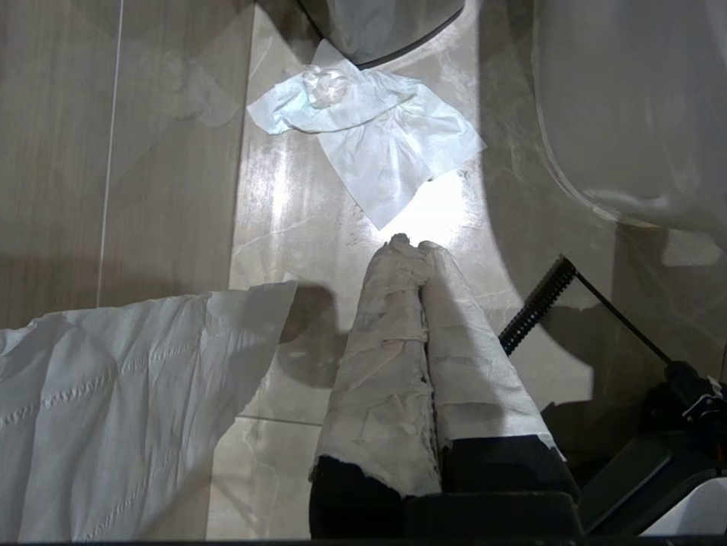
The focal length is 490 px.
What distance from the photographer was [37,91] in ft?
0.841

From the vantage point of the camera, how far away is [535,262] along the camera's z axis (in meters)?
0.612

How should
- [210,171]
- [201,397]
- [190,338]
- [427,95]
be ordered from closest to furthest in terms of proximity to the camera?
[190,338] → [201,397] → [210,171] → [427,95]

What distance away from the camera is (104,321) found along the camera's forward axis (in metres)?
0.148

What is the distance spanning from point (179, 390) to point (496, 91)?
52.9cm

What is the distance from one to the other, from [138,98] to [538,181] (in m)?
0.455

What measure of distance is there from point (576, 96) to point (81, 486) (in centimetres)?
54.3

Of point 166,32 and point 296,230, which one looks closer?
point 166,32

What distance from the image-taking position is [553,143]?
0.592 m

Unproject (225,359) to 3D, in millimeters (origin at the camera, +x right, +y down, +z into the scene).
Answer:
(-81, 51, 292)

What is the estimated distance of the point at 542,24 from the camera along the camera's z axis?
57.3 centimetres

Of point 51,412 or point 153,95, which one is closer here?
point 51,412

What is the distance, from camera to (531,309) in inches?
24.13

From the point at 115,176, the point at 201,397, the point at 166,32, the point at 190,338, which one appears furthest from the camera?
the point at 166,32

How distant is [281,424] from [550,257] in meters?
0.399

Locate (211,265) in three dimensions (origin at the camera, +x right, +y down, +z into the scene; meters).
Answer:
(-0.165, -0.009, 0.539)

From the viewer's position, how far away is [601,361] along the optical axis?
2.025 ft

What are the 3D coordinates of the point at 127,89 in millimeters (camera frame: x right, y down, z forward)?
(-160, -125, 336)

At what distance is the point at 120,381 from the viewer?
166 mm

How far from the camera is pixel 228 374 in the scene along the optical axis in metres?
0.306

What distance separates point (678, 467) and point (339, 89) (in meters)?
0.502

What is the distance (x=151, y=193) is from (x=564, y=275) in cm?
47.9

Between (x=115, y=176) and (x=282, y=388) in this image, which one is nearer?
(x=115, y=176)
